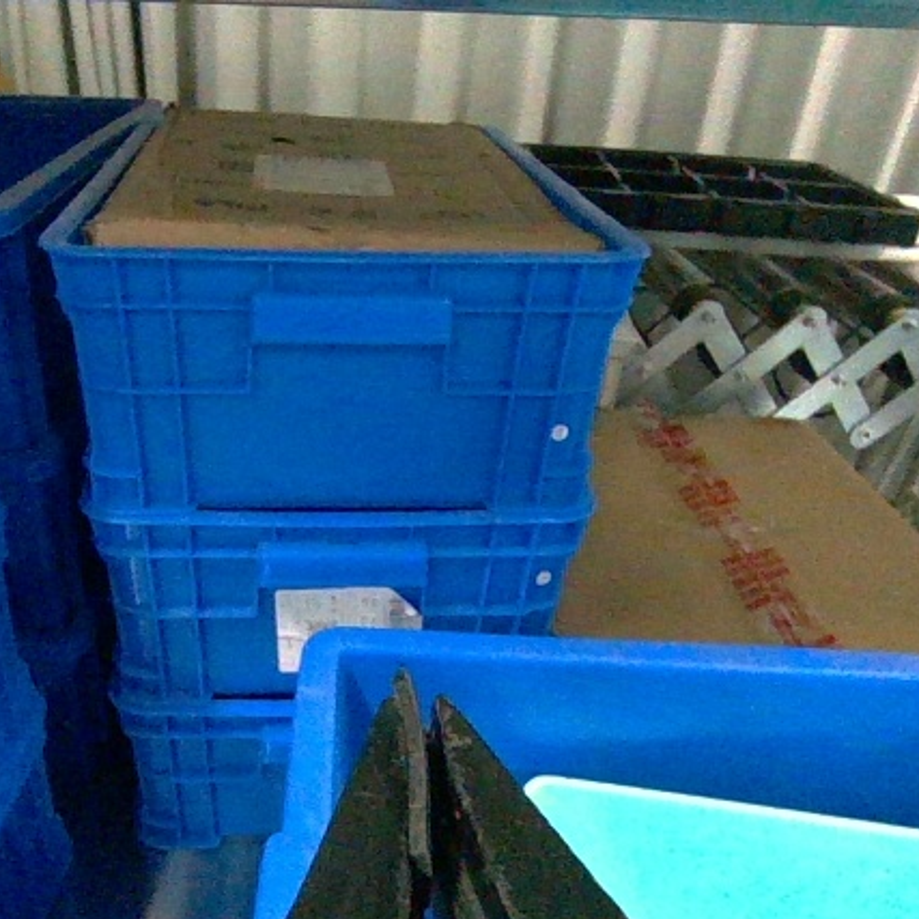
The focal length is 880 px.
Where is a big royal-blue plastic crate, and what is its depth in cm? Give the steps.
Pixel: (255, 377)
Opposite edges: (70, 315), (612, 329)
Apparent size = √((612 − 70)² + (329 − 315)²) = 542 px
Actual size ≈ 29.7 cm
Distance = focal length × actual size ÷ apparent size = 880 × 29.7 ÷ 542 = 48.2 cm
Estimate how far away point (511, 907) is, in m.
0.070
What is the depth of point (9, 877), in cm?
57.4
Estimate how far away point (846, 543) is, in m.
0.790
